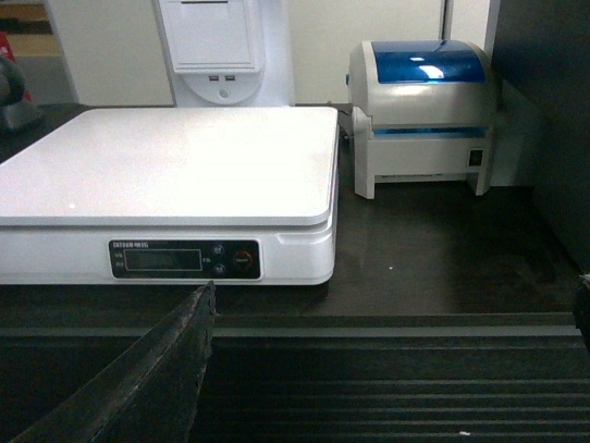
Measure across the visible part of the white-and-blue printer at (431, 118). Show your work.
Physical size ≈ 18.0 cm
Edge pixels: (350, 120), (506, 117)
Size in the image = √((506 - 350)² + (120 - 117)²) = 156 px
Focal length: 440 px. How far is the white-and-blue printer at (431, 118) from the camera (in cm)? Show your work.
Distance from the camera = focal length × physical size / size in the image = 440 × 18.0 / 156 = 50.8 cm
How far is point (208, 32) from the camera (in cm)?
59.6
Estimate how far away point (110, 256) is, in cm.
37.7
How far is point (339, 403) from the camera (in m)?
0.438
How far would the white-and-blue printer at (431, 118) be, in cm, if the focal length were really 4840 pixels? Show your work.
Distance from the camera = focal length × physical size / size in the image = 4840 × 18.0 / 156 = 558.5 cm
